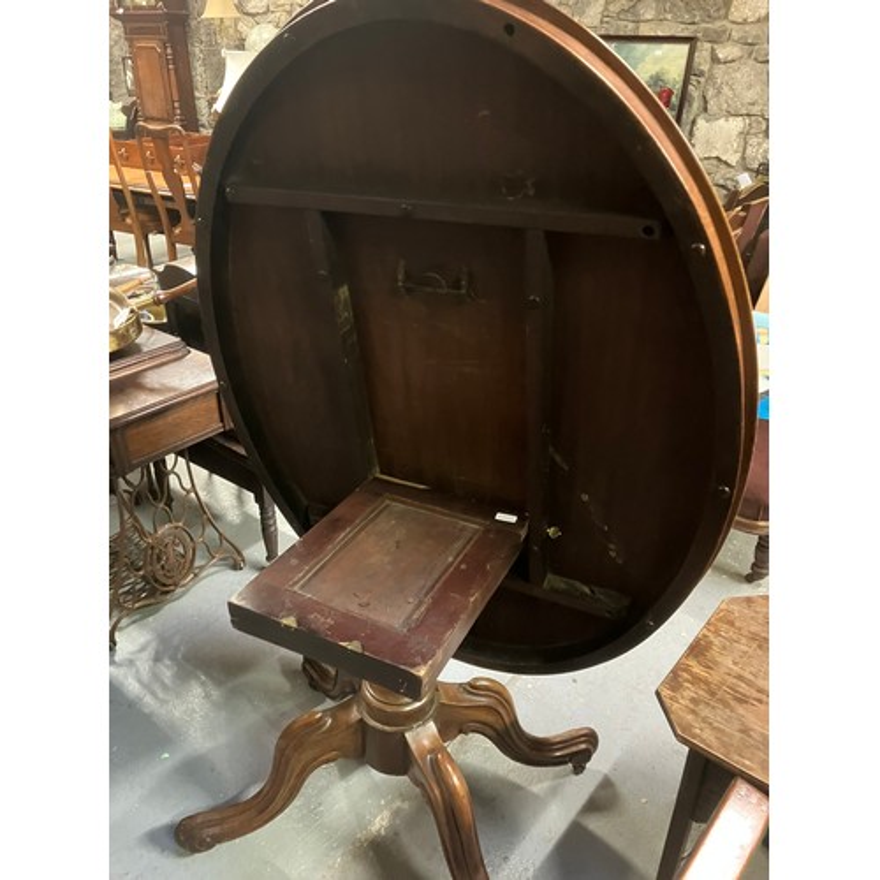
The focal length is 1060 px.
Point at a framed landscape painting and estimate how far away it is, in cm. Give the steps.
Position in the image: (659, 66)
Endpoints: (602, 37), (685, 92)
Apparent size = √((685 − 602)² + (92 − 37)²) = 100 px
Physical size ≈ 41.4 cm
Depth = focal length × physical size / apparent size = 1060 × 41.4 / 100 = 438.8 cm
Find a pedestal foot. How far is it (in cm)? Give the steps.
Position in the image: (282, 777)
Endpoints: (185, 849), (358, 715)
Apparent size = √((358 − 185)² + (849 − 715)²) = 219 px
Physical size ≈ 45.3 cm
Depth = focal length × physical size / apparent size = 1060 × 45.3 / 219 = 219.3 cm
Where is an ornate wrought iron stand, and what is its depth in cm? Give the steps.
Position in the image: (161, 539)
Endpoints: (113, 646), (185, 453)
Apparent size = √((185 − 113)² + (646 − 453)²) = 206 px
Physical size ≈ 57.5 cm
Depth = focal length × physical size / apparent size = 1060 × 57.5 / 206 = 295.9 cm
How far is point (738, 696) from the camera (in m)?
1.889
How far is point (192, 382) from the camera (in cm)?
250.1
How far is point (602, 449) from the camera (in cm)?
180.9
